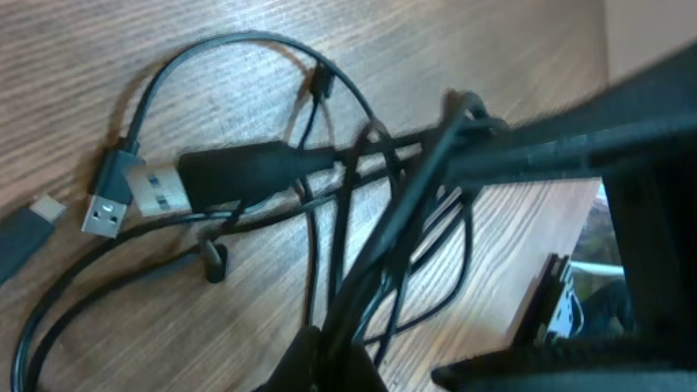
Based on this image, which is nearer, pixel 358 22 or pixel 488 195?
pixel 358 22

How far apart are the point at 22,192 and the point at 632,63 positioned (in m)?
0.863

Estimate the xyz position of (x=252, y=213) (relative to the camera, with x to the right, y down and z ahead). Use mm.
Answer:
(-44, 8, 199)

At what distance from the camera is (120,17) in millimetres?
151

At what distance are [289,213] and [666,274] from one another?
0.150 metres

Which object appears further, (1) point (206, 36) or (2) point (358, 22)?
(2) point (358, 22)

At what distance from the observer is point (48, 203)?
0.134m

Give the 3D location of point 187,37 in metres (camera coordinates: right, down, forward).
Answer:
(-0.064, -0.062, 0.171)

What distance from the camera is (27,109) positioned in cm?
13.1

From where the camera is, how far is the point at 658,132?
0.294 feet

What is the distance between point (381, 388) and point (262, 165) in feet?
0.186

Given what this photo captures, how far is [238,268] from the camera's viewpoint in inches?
7.69

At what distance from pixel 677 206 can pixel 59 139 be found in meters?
0.185

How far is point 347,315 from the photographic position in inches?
3.28

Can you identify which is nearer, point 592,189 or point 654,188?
point 654,188

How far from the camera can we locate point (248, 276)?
0.200 m

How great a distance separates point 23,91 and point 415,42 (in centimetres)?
23.1

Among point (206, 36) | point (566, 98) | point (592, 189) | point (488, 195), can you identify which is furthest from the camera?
point (592, 189)

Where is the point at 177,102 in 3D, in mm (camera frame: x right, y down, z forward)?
(-67, -36, 169)

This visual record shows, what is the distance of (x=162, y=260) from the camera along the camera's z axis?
0.167 m

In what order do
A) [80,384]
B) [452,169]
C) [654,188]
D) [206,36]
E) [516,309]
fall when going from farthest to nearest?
1. [516,309]
2. [206,36]
3. [80,384]
4. [654,188]
5. [452,169]

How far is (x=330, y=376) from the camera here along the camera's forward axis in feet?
0.251

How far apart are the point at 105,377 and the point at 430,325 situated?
0.766 ft
